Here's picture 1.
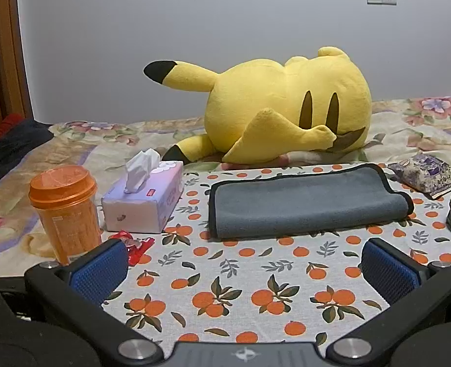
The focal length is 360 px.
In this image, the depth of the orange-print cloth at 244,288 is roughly 40.6 cm.
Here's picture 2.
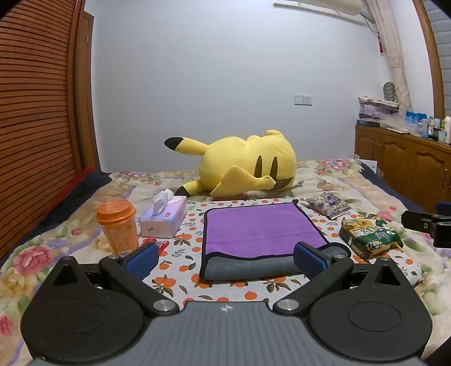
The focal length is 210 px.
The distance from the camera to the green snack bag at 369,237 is 39.2 cm.
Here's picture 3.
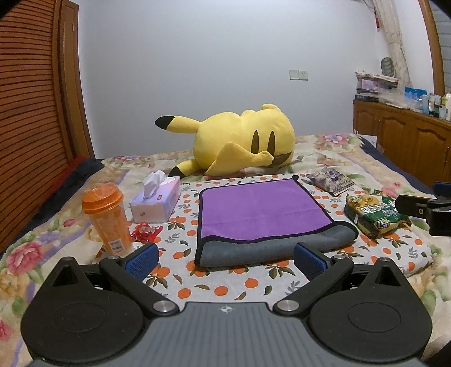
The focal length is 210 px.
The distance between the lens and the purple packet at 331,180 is 55.3 cm.
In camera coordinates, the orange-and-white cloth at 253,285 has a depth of 30.3 cm.
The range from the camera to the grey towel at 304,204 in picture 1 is 55.4 cm.
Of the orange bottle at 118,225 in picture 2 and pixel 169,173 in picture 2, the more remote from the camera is pixel 169,173 in picture 2.
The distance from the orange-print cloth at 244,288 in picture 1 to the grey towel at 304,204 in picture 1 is 20.0 cm.
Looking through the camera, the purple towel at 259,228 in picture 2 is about 54.2 cm away.
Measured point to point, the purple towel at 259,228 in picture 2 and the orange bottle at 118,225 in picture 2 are 34.7 cm apart.
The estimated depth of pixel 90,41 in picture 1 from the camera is 175.4 cm.
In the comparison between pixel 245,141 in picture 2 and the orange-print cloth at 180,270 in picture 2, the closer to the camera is the orange-print cloth at 180,270 in picture 2.
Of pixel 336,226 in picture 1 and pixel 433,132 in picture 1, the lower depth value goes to pixel 336,226 in picture 1.
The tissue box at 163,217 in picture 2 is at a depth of 50.2 cm.
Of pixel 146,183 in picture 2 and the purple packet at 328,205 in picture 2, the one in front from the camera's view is the purple packet at 328,205 in picture 2.
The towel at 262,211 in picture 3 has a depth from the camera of 48.8 cm.
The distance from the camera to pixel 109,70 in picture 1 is 181.6 cm.
